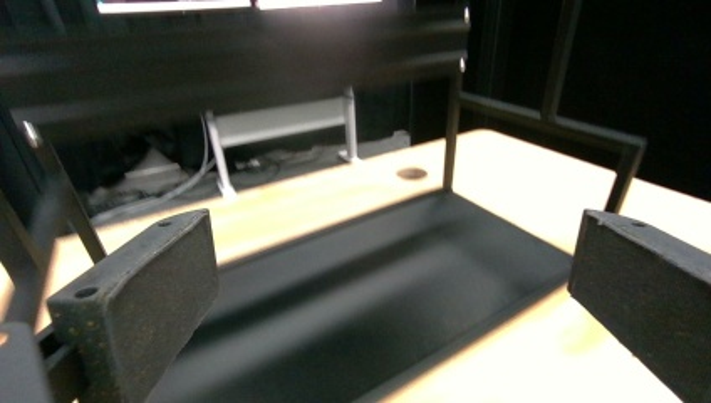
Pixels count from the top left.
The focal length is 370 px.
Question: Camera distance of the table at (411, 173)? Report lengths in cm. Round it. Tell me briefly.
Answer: It's about 54 centimeters away.

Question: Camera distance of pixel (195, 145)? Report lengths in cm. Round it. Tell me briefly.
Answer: It's about 194 centimeters away.

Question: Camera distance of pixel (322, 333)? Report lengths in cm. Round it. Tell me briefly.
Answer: It's about 30 centimeters away.

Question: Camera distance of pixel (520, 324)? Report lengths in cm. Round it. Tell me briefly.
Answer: It's about 31 centimeters away.

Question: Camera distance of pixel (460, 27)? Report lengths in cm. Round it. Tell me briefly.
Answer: It's about 34 centimeters away.

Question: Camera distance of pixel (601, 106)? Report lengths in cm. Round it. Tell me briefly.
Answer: It's about 117 centimeters away.

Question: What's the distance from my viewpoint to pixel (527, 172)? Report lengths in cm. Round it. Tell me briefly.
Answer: 56 centimeters, roughly.

